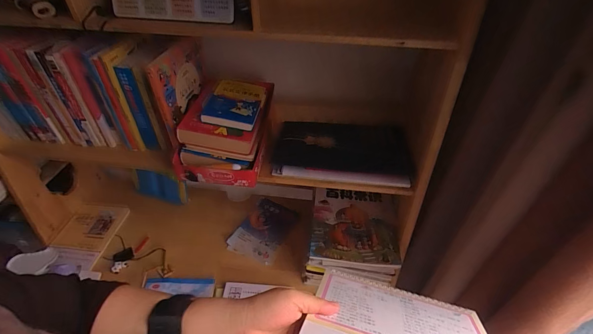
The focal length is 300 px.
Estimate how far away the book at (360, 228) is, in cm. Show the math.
Edge pixels: (308, 254), (400, 254)
Actual size ≈ 23.8 cm
Size in pixels = 400 - 308 = 92 px
Depth = focal length · actual size / size in pixels = 300 · 23.8 / 92 = 77.6 cm
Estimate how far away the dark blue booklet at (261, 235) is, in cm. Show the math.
Edge pixels: (277, 203), (245, 256)
Actual size ≈ 19.7 cm
Size in pixels = √((277 - 245)² + (256 - 203)²) = 62 px
Depth = focal length · actual size / size in pixels = 300 · 19.7 / 62 = 95.3 cm
